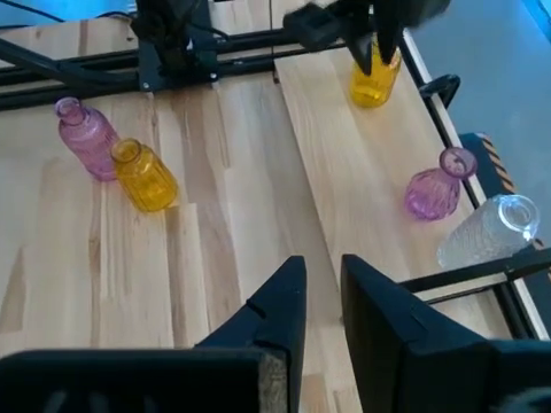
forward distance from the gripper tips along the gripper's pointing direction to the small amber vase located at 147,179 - 0.348 metres
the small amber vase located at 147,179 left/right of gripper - left
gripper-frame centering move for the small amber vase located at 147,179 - 0.187 metres to the left, then 0.075 metres down
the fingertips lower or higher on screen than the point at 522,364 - higher
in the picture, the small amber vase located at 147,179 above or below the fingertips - above
